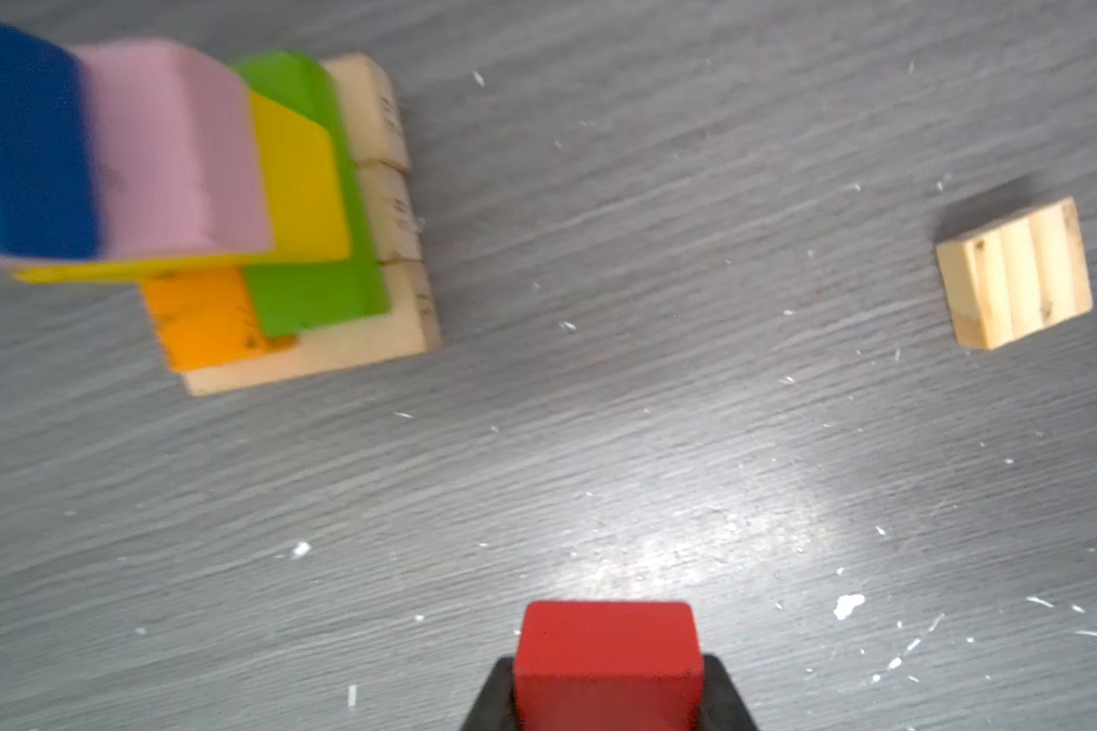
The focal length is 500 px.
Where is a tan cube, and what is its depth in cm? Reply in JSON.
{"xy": [1013, 267], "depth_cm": 13.5}
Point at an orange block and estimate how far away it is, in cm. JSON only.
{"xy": [201, 304], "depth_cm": 12.9}
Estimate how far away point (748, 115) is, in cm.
14.2
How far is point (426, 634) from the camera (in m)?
0.179
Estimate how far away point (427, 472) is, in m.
0.167
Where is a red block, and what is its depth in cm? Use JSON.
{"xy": [607, 657], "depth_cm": 7.6}
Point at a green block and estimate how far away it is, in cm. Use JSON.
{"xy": [305, 296], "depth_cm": 12.8}
